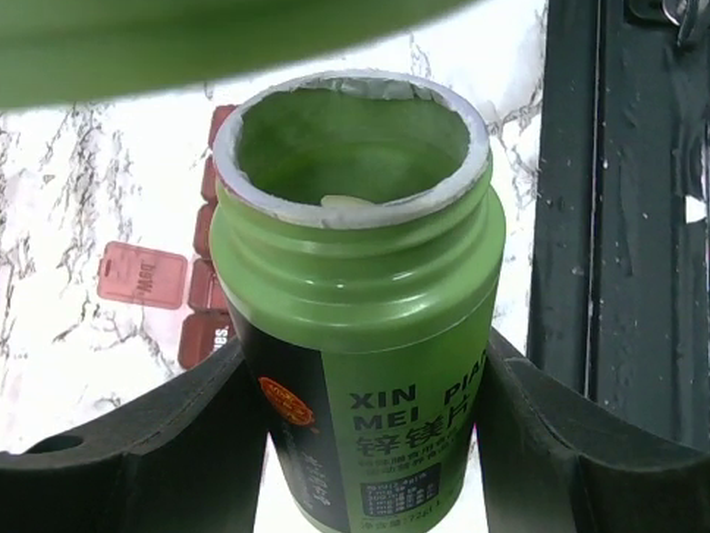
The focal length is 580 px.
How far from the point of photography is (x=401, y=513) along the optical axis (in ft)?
0.394

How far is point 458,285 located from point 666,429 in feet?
0.843

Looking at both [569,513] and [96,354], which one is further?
[96,354]

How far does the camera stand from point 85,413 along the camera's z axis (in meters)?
0.300

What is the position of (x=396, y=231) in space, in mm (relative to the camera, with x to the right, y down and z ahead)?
(6, -5, 74)

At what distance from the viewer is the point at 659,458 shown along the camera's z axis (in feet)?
0.208

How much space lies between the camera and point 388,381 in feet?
0.295

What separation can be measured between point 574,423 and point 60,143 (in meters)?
0.341

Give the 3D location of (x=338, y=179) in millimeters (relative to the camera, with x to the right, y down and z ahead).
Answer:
(-3, -16, 110)

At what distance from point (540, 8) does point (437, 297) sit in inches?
13.04

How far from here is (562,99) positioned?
0.337 meters

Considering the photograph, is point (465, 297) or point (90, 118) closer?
point (465, 297)

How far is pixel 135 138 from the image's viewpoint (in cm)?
34.0

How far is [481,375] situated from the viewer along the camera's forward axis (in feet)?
0.383

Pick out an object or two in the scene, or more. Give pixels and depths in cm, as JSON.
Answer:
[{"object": "green bottle", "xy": [351, 334], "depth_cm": 8.2}]

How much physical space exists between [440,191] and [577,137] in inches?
11.41

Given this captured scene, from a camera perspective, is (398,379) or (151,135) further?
(151,135)

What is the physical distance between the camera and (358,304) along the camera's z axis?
0.081 m
